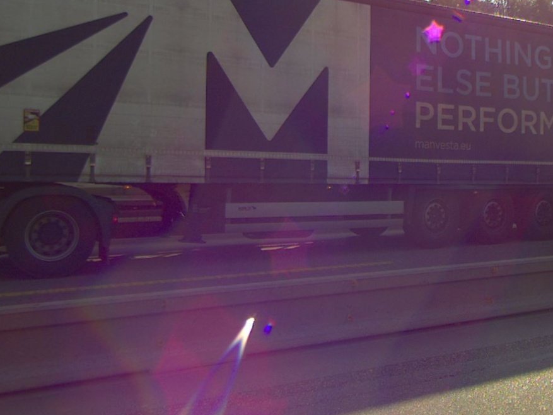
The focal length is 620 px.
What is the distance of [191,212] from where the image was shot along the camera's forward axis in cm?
1103

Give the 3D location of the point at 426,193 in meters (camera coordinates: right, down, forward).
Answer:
(2.50, -0.21, 10.16)

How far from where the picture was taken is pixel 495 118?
34.8 feet

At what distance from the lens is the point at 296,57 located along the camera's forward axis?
9051 mm

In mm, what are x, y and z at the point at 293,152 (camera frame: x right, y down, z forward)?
(263, -781, 9153)

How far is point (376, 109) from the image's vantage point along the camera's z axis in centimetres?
958

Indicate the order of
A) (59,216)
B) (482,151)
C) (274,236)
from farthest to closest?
1. (274,236)
2. (482,151)
3. (59,216)

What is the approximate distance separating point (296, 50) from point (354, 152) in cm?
176

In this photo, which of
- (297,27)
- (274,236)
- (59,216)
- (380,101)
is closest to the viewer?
(59,216)

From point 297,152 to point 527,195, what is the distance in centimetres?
487

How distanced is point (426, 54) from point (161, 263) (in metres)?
5.26

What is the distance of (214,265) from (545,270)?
4357mm

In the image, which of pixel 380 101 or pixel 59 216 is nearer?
pixel 59 216

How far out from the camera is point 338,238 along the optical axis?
11.1 m

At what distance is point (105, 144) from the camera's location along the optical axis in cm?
812

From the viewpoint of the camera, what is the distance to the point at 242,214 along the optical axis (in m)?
9.34

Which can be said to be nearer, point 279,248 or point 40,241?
point 40,241

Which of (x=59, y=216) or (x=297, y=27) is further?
(x=297, y=27)

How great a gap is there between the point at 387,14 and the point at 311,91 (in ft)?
6.12

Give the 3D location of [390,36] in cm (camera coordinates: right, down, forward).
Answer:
(183, -264, 968)

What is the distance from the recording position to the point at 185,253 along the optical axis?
920 cm

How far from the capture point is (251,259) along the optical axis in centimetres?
883

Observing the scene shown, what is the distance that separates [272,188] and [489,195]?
13.7ft
